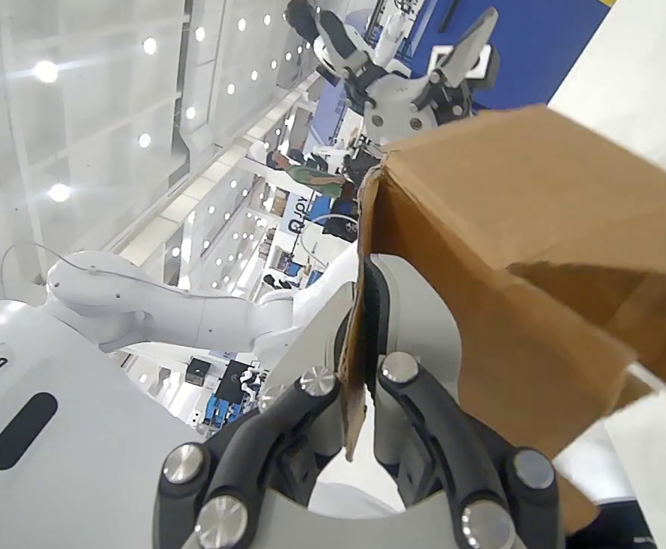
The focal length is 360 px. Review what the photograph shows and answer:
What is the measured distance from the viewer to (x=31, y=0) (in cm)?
328.0

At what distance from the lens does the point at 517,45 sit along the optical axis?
1071mm

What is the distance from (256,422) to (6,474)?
32.9 cm

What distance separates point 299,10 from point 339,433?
260.7 cm

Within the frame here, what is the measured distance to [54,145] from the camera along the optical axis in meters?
4.198

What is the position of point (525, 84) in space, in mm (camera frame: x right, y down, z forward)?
(620, -605, 1131)

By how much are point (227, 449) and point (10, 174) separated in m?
5.212

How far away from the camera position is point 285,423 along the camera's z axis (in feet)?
0.243

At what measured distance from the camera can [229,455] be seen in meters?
0.069

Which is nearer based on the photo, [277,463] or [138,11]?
[277,463]

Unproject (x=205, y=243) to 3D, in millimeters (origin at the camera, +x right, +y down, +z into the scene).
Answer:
(-2207, -547, 6546)

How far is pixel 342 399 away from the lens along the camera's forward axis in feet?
0.276

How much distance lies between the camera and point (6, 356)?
1.006ft

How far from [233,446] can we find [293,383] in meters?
0.018

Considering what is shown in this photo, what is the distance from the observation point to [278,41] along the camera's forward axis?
6.569 m

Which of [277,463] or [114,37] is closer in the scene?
[277,463]

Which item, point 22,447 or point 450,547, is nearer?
point 450,547
